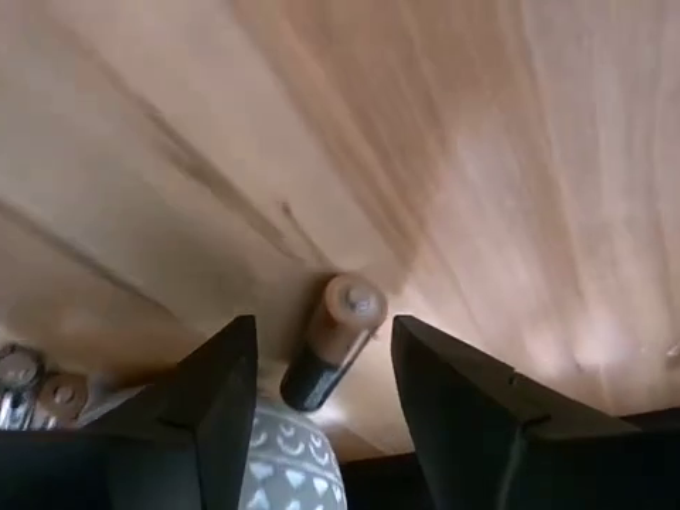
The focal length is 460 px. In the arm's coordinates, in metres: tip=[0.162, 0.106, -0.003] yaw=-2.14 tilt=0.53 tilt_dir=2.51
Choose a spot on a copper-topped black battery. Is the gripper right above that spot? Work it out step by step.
Copper-topped black battery: pixel (329, 343)
Going straight down, the gripper lands at: (332, 335)
Error right in the image ≈ -0.001 m
Error up in the image ≈ 0.002 m
Image right, in the arm's axes = (cos(yaw), sin(yaw)) = (cos(-2.14), sin(-2.14)) = (-0.539, -0.842)
Image up, in the arm's axes = (-sin(yaw), cos(yaw)) = (0.842, -0.539)
Move = error right * image right + error up * image up = -0.001 * (-0.539, -0.842) + 0.002 * (0.842, -0.539) = (0.002, 0.000) m
Target = tip + move = (0.162, 0.106) + (0.002, 0.000) = (0.164, 0.106) m
Distance to move = sqrt(0.002^2 + 0.000^2) = 0.002 m
Lined up (within 0.02 m)? 0.002 < 0.02, so yes
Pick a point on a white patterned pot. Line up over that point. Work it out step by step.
White patterned pot: pixel (293, 452)
Going straight down, the gripper lands at: (332, 335)
Error right in the image ≈ -0.008 m
Error up in the image ≈ -0.040 m
Image right, in the arm's axes = (cos(yaw), sin(yaw)) = (cos(-2.14), sin(-2.14)) = (-0.539, -0.842)
Image up, in the arm's axes = (-sin(yaw), cos(yaw)) = (0.842, -0.539)
Move = error right * image right + error up * image up = -0.008 * (-0.539, -0.842) + (-0.040) * (0.842, -0.539) = (-0.029, 0.028) m
Target = tip + move = (0.162, 0.106) + (-0.029, 0.028) = (0.133, 0.134) m
Distance to move = sqrt((-0.029)^2 + 0.028^2) = 0.040 m
Lined up before moving (within 0.02 m)? 0.040 >= 0.02, so no
